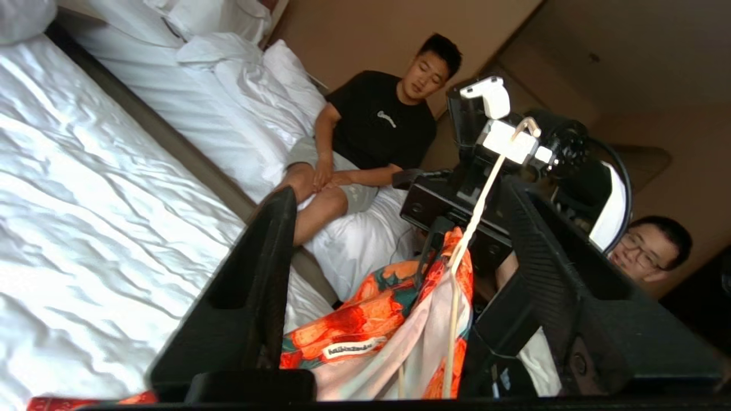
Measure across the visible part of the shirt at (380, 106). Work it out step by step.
Real size ~ 46.3 cm
Endpoints: (380, 72), (380, 166)
Size in pixels = 166 - 72 = 94 px
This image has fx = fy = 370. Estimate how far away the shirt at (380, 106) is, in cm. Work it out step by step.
Depth = focal length * real size / size in pixels = 370 * 46.3 / 94 = 182.2 cm
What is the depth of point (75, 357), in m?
0.44
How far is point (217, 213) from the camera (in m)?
0.84
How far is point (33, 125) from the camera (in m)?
0.68
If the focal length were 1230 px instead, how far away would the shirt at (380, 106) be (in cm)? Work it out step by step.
Depth = focal length * real size / size in pixels = 1230 * 46.3 / 94 = 605.8 cm
